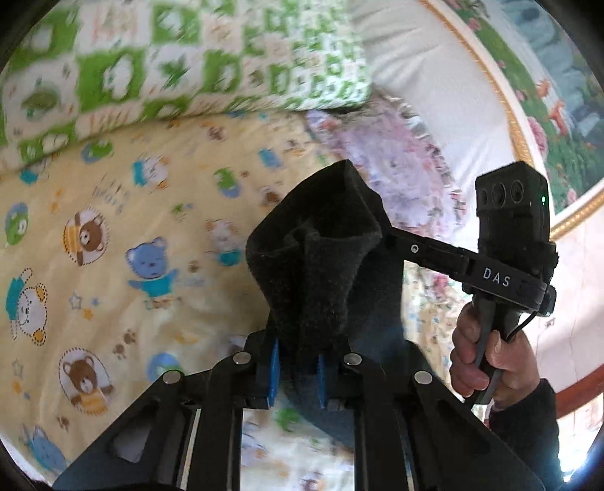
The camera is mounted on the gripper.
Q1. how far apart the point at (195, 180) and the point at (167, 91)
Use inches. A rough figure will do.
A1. 3 in

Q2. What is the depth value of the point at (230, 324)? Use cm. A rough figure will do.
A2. 13 cm

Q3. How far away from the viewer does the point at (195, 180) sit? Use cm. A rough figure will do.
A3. 16 cm

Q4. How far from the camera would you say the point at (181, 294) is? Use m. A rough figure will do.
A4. 0.12 m

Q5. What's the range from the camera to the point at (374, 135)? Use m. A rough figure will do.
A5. 0.36 m

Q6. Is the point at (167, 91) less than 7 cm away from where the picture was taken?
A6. No

